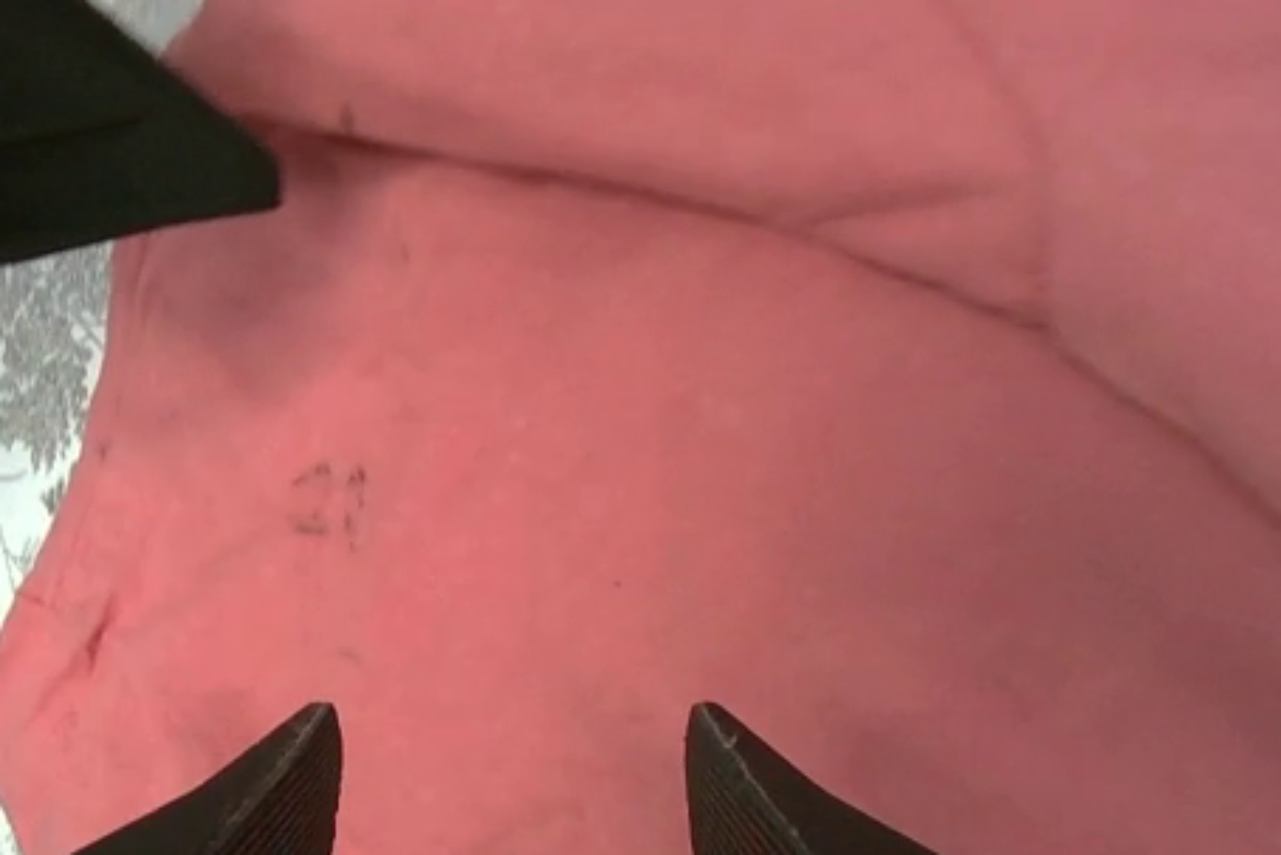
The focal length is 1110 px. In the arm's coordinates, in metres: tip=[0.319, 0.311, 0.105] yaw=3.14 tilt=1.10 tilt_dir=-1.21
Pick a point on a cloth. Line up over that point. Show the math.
Cloth: at (847, 320)
Going straight down, the gripper lands at: (769, 724)
Gap right in the image ≈ 0.020 m
Gap up in the image ≈ 0.079 m
Image right, in the arm's axes = (cos(yaw), sin(yaw)) = (cos(3.14), sin(3.14)) = (-1.000, 0.002)
Image up, in the arm's axes = (-sin(yaw), cos(yaw)) = (-0.002, -1.000)
Move = gap right × image right + gap up × image up = 0.020 × (-1.000, 0.002) + 0.079 × (-0.002, -1.000) = (-0.020, -0.079) m
Target = tip + move = (0.319, 0.311) + (-0.020, -0.079) = (0.299, 0.232) m
Length of the move = √((-0.020)² + (-0.079)²) = 0.081 m
Lined up before the move (within 0.02 m)? 0.081 ≥ 0.02, so no
